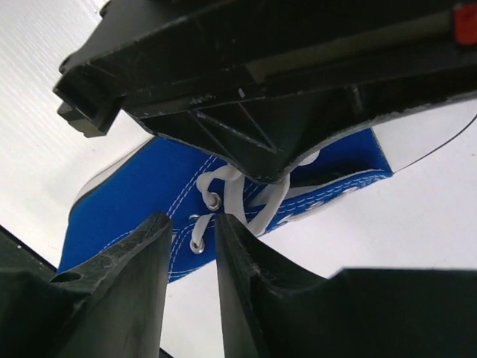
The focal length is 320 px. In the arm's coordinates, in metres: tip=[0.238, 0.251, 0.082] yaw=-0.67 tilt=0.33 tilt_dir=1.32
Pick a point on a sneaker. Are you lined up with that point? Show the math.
Sneaker: pixel (172, 179)
Going straight down, the gripper lands at: (198, 188)
Error right in the image ≈ -0.016 m
Error up in the image ≈ 0.000 m
Image right, in the arm's axes = (cos(yaw), sin(yaw)) = (cos(-0.67), sin(-0.67)) = (0.784, -0.621)
Image up, in the arm's axes = (-sin(yaw), cos(yaw)) = (0.621, 0.784)
Move = error right * image right + error up * image up = -0.016 * (0.784, -0.621) + 0.000 * (0.621, 0.784) = (-0.013, 0.010) m
Target = tip + move = (0.238, 0.251) + (-0.013, 0.010) = (0.225, 0.261) m
Distance to move = sqrt((-0.013)^2 + 0.010^2) = 0.016 m
Lined up (within 0.02 m)? 0.016 < 0.02, so yes
